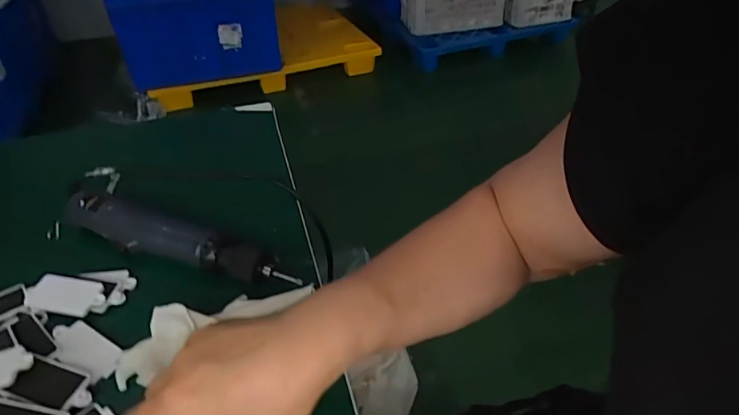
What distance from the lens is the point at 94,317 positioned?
0.407 meters

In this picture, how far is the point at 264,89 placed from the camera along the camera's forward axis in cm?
218.9

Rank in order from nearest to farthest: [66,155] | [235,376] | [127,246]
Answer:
[235,376], [127,246], [66,155]

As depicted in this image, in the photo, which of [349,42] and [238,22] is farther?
[349,42]

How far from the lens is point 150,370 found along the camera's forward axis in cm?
35.4

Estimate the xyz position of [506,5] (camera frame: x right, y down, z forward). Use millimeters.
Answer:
(713, -1050, 2466)

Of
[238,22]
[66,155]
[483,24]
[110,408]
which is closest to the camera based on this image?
[110,408]

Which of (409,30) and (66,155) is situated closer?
(66,155)

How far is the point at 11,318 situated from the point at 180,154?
368mm

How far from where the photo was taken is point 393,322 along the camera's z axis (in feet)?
0.990

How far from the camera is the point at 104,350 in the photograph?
37.6cm

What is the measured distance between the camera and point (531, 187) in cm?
33.6

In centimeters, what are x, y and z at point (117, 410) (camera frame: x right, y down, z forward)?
(-17.9, 14.4, 33.7)

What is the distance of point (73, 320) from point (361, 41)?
7.464 ft

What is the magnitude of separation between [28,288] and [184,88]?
180.4cm

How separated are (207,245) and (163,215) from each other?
0.065m

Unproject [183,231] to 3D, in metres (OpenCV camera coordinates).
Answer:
(-0.172, 0.023, 0.440)

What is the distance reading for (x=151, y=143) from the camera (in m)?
0.712

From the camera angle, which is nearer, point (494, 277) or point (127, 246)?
point (494, 277)

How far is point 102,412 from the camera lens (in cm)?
33.9

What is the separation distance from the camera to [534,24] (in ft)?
8.159

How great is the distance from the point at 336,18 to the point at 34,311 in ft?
8.295

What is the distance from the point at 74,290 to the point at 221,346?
0.223 metres
